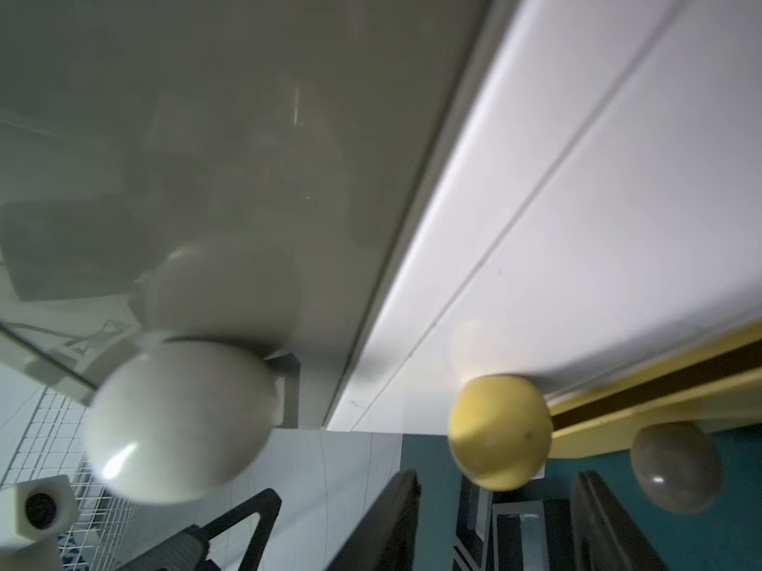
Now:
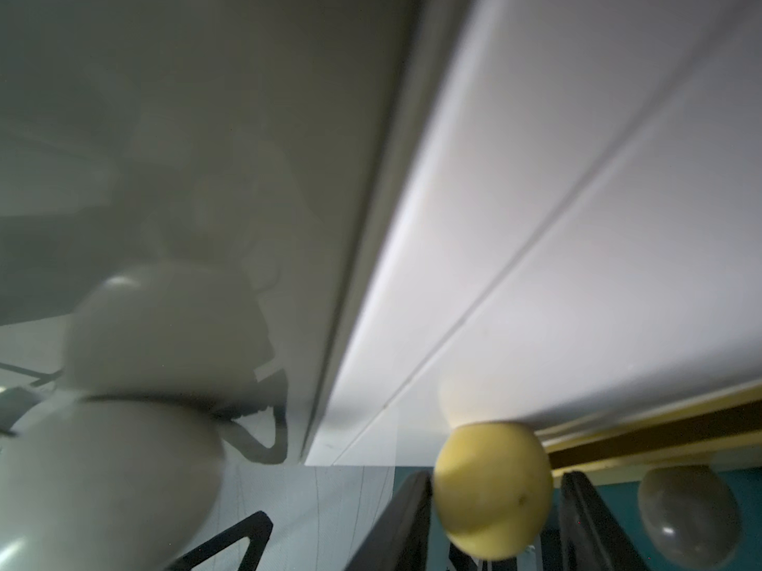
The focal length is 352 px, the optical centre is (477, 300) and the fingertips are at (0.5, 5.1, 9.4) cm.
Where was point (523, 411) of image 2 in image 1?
[528, 364]
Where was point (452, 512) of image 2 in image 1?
[464, 451]
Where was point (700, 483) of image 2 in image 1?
[686, 436]
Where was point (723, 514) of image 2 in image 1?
[706, 463]
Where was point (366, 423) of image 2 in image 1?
[392, 375]
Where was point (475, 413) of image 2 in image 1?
[486, 365]
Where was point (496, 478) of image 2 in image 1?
[504, 418]
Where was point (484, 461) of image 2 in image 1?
[494, 405]
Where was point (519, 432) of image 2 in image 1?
[524, 383]
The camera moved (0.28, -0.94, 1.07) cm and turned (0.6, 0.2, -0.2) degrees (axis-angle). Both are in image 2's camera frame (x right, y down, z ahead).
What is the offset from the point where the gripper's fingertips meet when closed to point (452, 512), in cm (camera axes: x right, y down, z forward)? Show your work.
Same point in image 1: (464, 451)
Lens distortion: small
Corrected for the turn = (464, 451) rotated by (-0.6, -0.2, 0.2) degrees = (462, 455)
Disparity in y = 455 - 512 = -57 px
Pixels from centre = 455 - 300 = 155 px
Depth = (focal length × move down - pixels from centre × move ahead) / disparity = (352 × (-0.94) - 155 × 1.07) / (-57) = (-330.88 - 165.85) / (-57) = -496.73 / (-57) = 8.7 cm
Right of the camera ≈ -0.6 cm
Down from the camera ≈ 4.9 cm
Offset = (right, down, depth) - fingertips = (-0.6, 4.9, 8.7) - (0.5, 5.1, 9.4) = (-1.1, -0.2, -0.7) cm
Would the fingertips close on that exact spot? yes
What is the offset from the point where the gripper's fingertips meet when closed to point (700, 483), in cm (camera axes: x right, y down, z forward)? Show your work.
Same point in image 1: (686, 436)
Lens distortion: small
Corrected for the turn = (686, 436) rotated by (-0.6, -0.2, 0.2) degrees = (685, 441)
Disparity in y = 441 - 483 = -42 px
Pixels from centre = 441 - 300 = 141 px
Depth = (focal length × move down - pixels from centre × move ahead) / disparity = (352 × (-0.94) - 141 × 1.07) / (-42) = (-330.88 - 150.87) / (-42) = -481.75 / (-42) = 11.5 cm
Right of the camera ≈ 7.3 cm
Down from the camera ≈ 5.6 cm
Offset = (right, down, depth) - fingertips = (7.3, 5.6, 11.5) - (0.5, 5.1, 9.4) = (6.8, 0.5, 2.1) cm
Would the fingertips close on that exact spot? no
